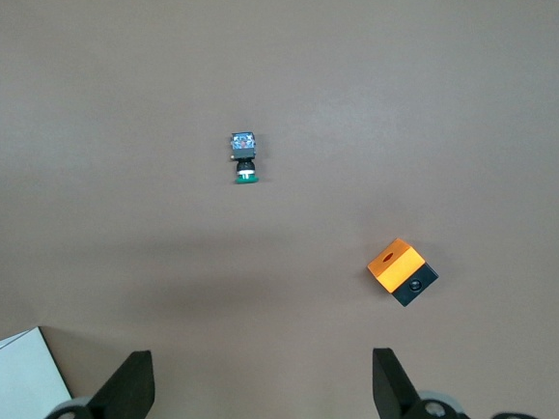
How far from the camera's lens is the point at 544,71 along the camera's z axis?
58.7 centimetres

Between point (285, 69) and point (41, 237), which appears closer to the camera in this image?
point (285, 69)

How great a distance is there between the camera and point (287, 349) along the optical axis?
65.5 cm

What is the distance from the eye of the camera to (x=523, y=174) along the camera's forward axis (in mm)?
606

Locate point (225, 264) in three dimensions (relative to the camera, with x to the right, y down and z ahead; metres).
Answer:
(-0.092, 0.094, 0.641)

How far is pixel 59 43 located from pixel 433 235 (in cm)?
68.7

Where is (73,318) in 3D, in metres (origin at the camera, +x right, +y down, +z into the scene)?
(-0.365, 0.193, 0.661)

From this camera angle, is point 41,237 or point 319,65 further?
point 41,237

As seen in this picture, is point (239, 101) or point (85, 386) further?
point (85, 386)

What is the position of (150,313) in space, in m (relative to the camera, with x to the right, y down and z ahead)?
(-0.227, 0.183, 0.656)

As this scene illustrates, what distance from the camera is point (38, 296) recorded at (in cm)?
65.9

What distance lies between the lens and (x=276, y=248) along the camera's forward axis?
2.084ft

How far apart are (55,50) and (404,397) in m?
0.713

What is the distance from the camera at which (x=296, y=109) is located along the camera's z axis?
0.609 metres

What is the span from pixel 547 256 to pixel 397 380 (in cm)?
65.2

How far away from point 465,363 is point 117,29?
816mm

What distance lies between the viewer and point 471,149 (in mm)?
605

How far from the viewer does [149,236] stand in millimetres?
641

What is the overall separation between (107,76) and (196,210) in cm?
25.9

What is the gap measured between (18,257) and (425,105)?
735 millimetres

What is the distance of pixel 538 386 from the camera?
0.646 m
